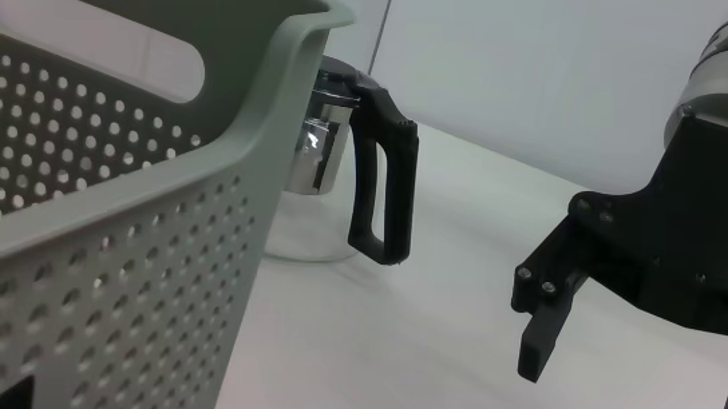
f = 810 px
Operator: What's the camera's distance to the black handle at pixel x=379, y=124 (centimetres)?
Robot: 49 cm
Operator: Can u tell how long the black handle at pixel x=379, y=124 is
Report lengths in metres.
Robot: 0.11 m
